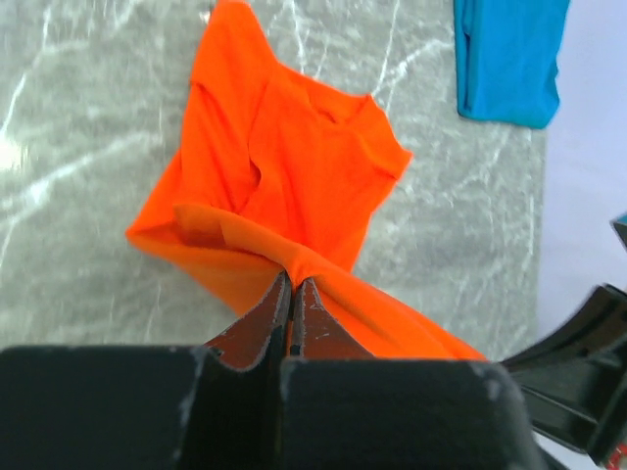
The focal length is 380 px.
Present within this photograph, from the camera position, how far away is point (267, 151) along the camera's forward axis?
331 mm

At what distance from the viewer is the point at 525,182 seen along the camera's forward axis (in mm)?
621

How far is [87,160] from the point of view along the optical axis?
0.881 feet

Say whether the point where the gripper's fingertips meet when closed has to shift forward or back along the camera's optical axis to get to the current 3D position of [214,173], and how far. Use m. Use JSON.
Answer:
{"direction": "forward", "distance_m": 0.158}

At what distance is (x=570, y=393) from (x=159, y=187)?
1.048ft

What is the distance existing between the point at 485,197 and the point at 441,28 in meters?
0.236

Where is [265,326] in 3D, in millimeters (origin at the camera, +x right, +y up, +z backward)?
(-11, -21, -92)

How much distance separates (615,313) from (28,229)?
381 mm

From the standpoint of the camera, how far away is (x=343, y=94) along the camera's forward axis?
1.275 feet

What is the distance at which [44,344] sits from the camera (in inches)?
10.25

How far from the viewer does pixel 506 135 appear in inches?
22.81

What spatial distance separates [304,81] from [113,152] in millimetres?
181

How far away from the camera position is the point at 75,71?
261 millimetres

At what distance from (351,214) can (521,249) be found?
1.287 ft

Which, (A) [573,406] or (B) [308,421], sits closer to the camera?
(B) [308,421]

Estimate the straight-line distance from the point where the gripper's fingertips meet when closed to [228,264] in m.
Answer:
0.084

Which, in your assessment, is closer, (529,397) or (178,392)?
(178,392)

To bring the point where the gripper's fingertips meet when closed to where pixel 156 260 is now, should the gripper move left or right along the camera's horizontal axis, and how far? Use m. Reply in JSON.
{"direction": "left", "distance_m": 0.116}

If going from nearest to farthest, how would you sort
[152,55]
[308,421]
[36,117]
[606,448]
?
[308,421], [606,448], [36,117], [152,55]

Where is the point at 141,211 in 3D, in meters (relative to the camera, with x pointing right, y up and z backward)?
(-0.128, 0.019, -0.286)

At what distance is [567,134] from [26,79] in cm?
74.7

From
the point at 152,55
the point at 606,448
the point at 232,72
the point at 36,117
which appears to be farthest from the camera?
the point at 232,72

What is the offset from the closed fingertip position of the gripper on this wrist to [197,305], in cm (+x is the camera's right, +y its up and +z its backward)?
(-9.0, -4.0, -17.1)

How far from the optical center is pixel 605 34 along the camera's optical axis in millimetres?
614

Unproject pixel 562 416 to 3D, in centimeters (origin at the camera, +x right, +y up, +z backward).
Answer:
(16.5, -11.8, -24.9)

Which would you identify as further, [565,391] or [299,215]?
[299,215]

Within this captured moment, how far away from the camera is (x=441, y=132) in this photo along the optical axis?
0.490 metres
